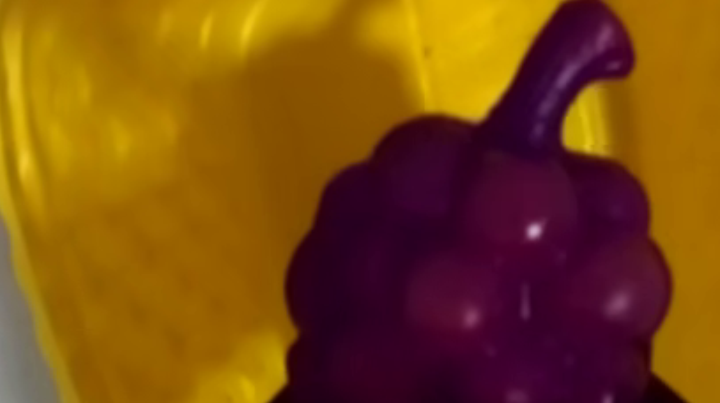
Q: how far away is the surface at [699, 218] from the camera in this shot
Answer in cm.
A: 19.0
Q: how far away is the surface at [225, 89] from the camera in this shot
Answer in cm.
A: 23.1
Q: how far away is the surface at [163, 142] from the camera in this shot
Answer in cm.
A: 20.5
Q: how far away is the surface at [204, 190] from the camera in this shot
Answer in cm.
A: 22.1
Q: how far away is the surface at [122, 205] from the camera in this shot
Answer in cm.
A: 18.4
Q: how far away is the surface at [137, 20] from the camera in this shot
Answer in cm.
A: 18.4
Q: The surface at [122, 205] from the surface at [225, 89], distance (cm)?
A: 6.4
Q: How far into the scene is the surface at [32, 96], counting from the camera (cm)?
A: 14.8
